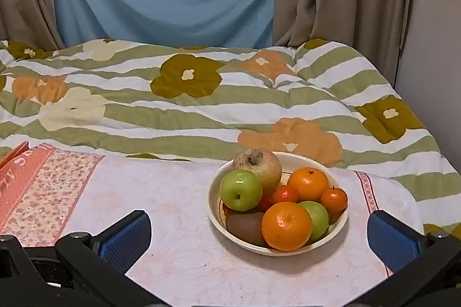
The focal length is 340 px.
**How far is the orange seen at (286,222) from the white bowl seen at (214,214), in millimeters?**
Around 111 mm.

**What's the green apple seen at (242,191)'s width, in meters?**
About 0.052 m, judging by the image.

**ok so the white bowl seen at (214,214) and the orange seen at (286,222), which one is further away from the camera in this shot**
The white bowl is the more distant one.

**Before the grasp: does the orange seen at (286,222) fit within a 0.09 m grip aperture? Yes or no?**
yes

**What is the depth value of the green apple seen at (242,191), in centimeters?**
That's 41.7 cm.

